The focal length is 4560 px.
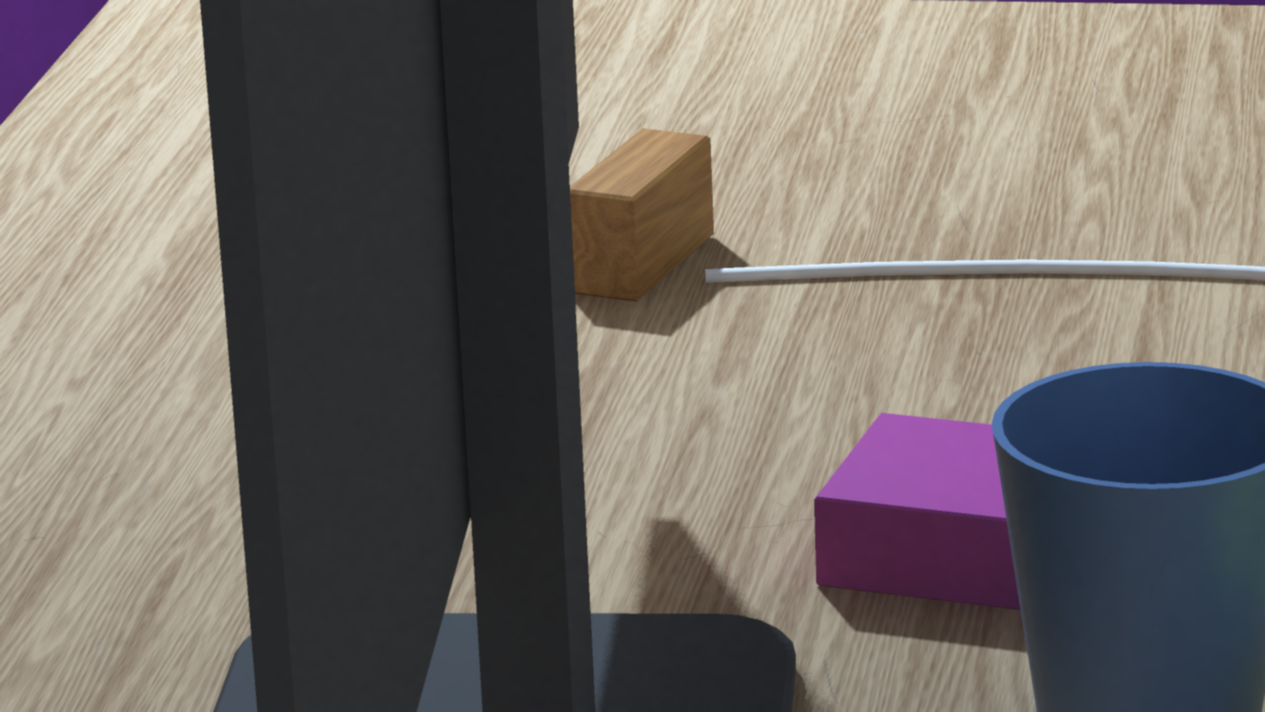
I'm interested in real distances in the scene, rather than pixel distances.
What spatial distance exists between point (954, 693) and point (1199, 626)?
11.0 cm

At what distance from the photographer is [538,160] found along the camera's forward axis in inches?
46.81

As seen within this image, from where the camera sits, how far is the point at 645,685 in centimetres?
134.4

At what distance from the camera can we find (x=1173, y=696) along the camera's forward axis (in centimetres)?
127.6

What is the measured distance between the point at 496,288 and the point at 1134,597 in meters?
0.202

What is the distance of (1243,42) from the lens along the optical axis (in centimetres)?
188.6

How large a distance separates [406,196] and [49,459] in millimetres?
447

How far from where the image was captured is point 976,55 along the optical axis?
6.181ft

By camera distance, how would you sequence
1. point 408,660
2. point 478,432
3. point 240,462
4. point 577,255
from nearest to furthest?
1. point 240,462
2. point 408,660
3. point 478,432
4. point 577,255

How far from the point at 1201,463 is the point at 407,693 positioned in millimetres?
303

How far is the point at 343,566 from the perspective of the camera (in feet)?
3.353

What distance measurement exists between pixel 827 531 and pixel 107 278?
1.263ft

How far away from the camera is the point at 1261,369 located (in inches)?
61.76

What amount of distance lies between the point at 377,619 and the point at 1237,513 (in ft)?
0.950

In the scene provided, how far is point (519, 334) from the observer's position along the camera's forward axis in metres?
1.209

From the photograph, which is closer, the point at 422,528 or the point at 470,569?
the point at 422,528

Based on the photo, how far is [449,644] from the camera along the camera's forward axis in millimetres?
1374

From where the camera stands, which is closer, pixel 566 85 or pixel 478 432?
pixel 478 432

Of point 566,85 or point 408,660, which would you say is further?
point 566,85

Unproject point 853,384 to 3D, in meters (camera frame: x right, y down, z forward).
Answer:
(0.076, 0.010, 1.571)

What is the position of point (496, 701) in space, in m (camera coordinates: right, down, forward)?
(-0.037, 0.095, 1.252)

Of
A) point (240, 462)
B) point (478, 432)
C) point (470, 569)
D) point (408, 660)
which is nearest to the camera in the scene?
point (240, 462)

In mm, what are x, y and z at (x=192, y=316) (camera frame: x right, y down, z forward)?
(-160, -14, 1653)
